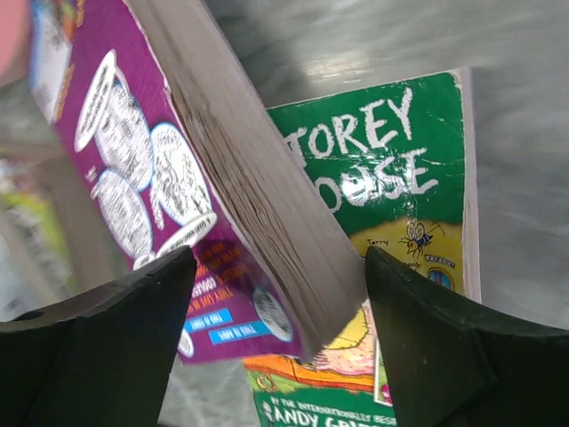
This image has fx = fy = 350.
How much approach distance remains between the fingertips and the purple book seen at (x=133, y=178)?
3.8 centimetres.
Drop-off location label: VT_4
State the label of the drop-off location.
VT_4
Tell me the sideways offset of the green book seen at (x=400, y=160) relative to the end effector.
Right: 4.5 centimetres.
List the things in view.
Purple book, green book, black gripper fingers, grey surface, blurry items at left
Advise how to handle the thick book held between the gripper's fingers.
Grip firmly across its thickness
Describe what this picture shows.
A gripper with two black fingers is at a thick purple-covered book that overlaps a green book on a grey surface, with other blurry items at the left edge.
